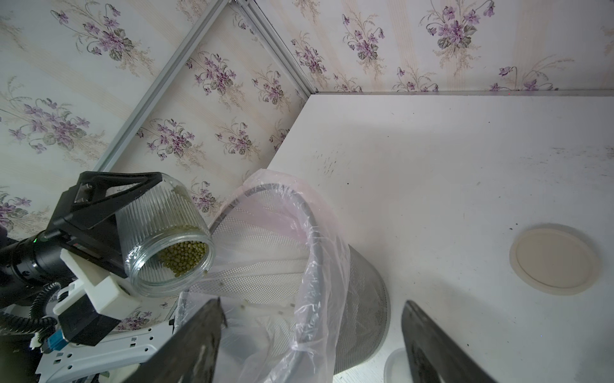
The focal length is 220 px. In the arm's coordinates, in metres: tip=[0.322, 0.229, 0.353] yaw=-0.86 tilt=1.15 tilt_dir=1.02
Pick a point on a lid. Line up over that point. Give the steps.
Lid: at (553, 261)
Where the gripper would land: (435, 336)
Gap right in the picture ≈ 0.172 m
Gap up in the picture ≈ 0.080 m
Picture right, in the arm's axes = (cos(yaw), sin(yaw)) = (cos(-0.86), sin(-0.86)) = (0.652, -0.758)
Picture up, in the arm's axes = (-sin(yaw), cos(yaw)) = (0.758, 0.652)
Move = gap right × picture right + gap up × picture up = 0.172 × (0.652, -0.758) + 0.080 × (0.758, 0.652) = (0.173, -0.078) m
Target = tip + move = (0.322, 0.229) + (0.173, -0.078) = (0.495, 0.151) m
Length of the move = √(0.173² + (-0.078)²) = 0.190 m
Lined up before the move (within 0.02 m)? 0.190 ≥ 0.02, so no
